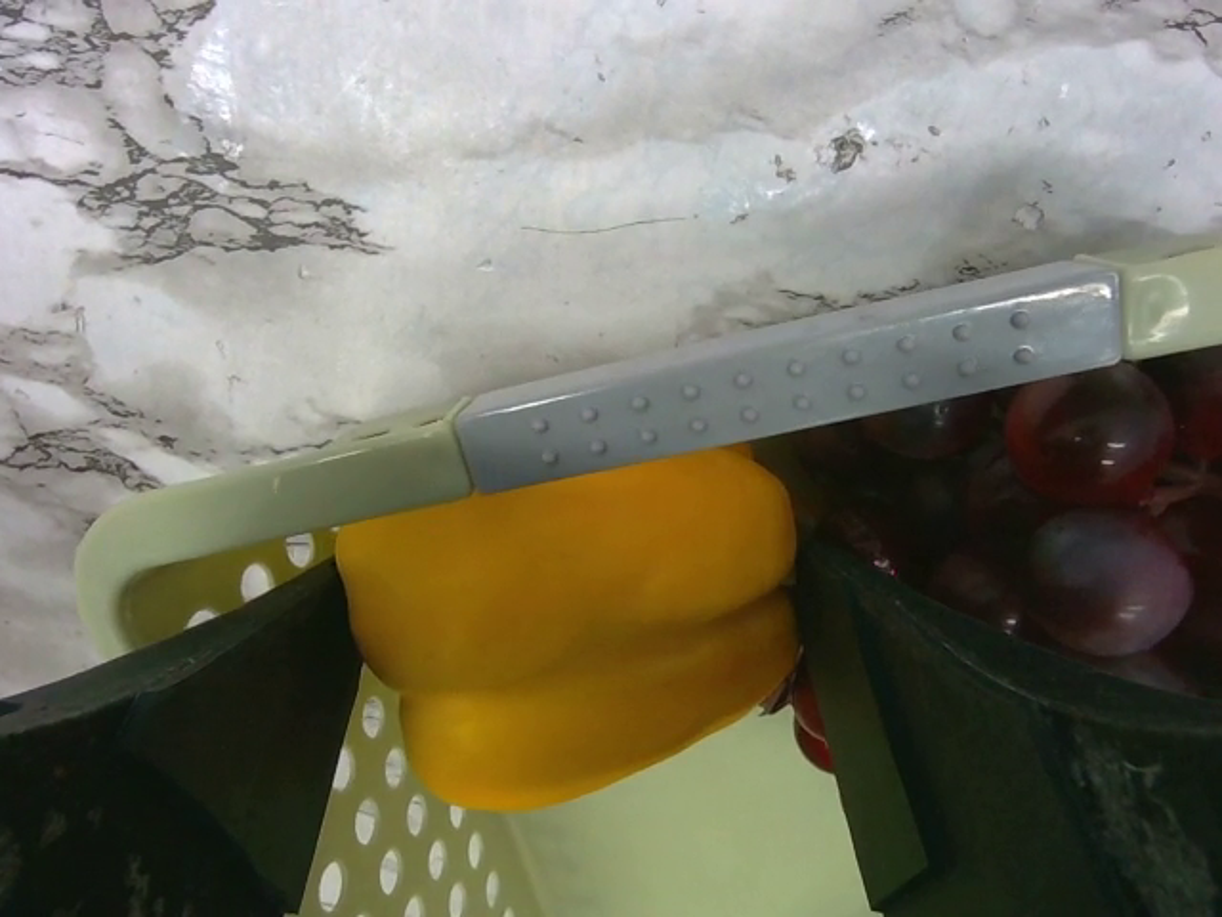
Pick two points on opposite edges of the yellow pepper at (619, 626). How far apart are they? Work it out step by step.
Physical size ≈ 7.1 cm
Endpoints: (380, 678), (780, 592)
Apparent size = √((780 − 380)² + (678 − 592)²) = 409 px
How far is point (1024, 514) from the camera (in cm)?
11.2
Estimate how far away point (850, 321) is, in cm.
8.8
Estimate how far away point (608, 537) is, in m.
0.119
